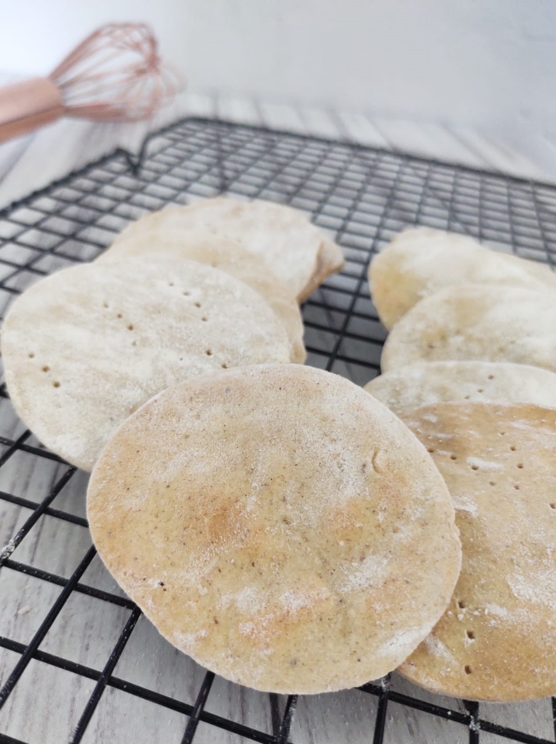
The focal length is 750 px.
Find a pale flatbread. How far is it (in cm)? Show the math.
Location: (278, 528)
Opposite edges: (105, 451), (444, 603)
Apparent size = sqrt((444 - 105)^2 + (603 - 451)^2) = 372 px
Real size ≈ 11.0 cm
Depth = focal length * real size / apparent size = 750 * 11.0 / 372 = 22.2 cm
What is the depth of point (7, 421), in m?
0.287
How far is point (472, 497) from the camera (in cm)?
23.7
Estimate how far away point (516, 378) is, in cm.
26.4
